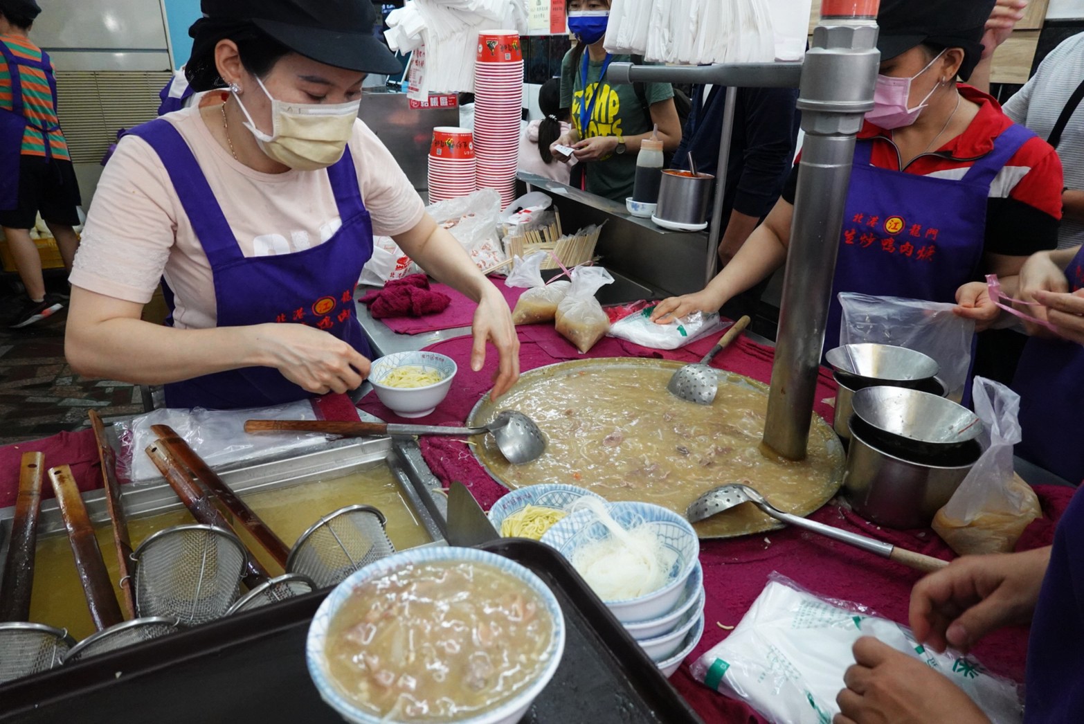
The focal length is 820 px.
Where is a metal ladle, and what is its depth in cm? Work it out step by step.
Pixel: (501, 426)
Edges: (245, 421), (544, 439)
Span in the image = sqrt((544 - 245)^2 + (439 - 421)^2) = 300 px
Real span: about 38.8 cm
Distance = focal length * real span / span in the image = 820 * 38.8 / 300 = 106.1 cm
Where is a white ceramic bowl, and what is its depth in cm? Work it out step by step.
Pixel: (631, 518)
Edges: (565, 518), (687, 578)
Span in the image = sqrt((687 - 565)^2 + (578 - 518)^2) = 136 px
Real span: about 12.1 cm
Distance = focal length * real span / span in the image = 820 * 12.1 / 136 = 73.0 cm
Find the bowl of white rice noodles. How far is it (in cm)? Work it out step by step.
Pixel: (629, 554)
Edges: (559, 521), (685, 582)
Span in the image = sqrt((685 - 559)^2 + (582 - 521)^2) = 140 px
Real span: about 12.3 cm
Distance = focal length * real span / span in the image = 820 * 12.3 / 140 = 72.0 cm
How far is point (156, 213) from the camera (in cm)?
99.4
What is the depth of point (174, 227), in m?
1.03
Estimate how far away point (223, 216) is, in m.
1.05
